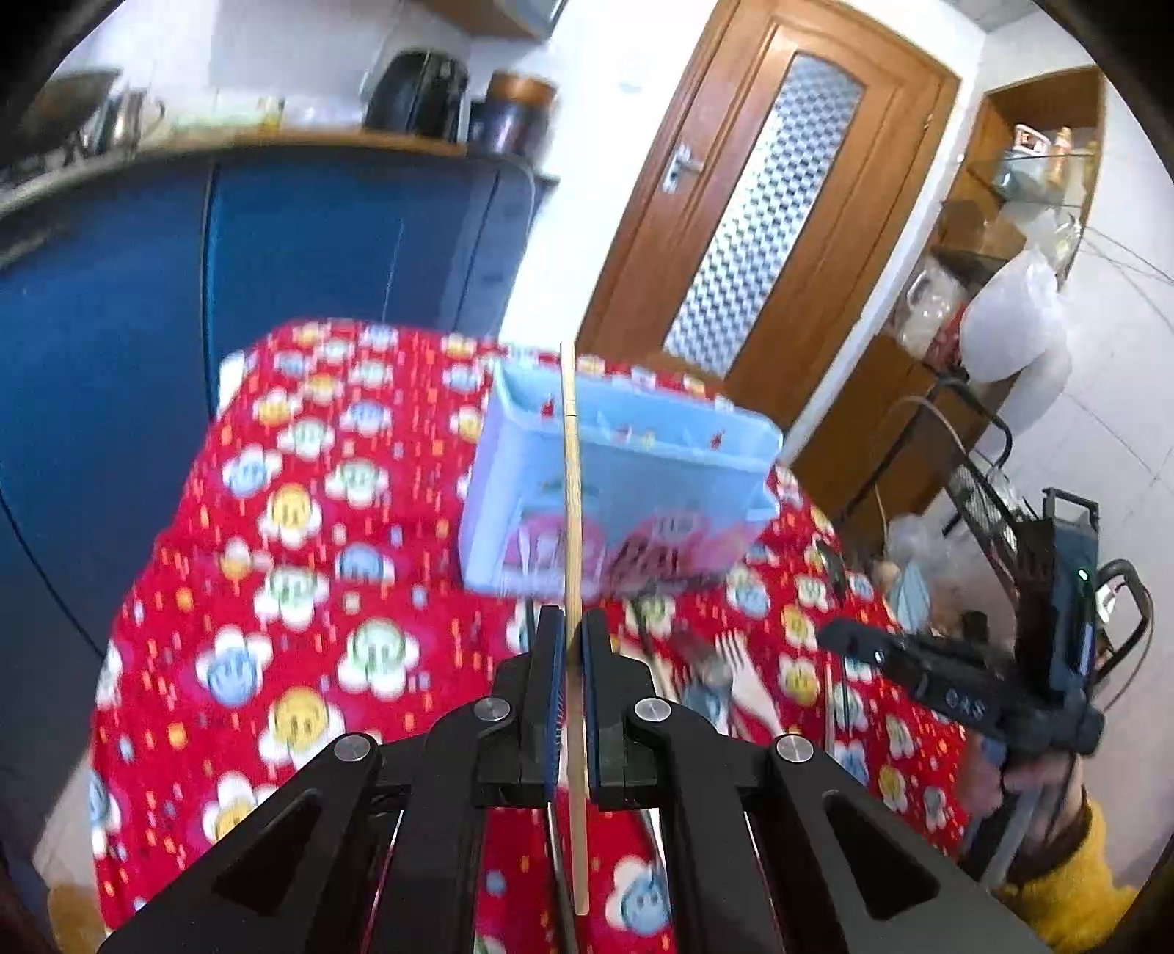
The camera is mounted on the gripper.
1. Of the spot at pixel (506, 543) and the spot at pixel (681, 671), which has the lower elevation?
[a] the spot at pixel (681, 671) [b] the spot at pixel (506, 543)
[a] the spot at pixel (681, 671)
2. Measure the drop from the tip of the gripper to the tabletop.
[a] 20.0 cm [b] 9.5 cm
[b] 9.5 cm
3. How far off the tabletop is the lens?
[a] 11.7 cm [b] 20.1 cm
[b] 20.1 cm
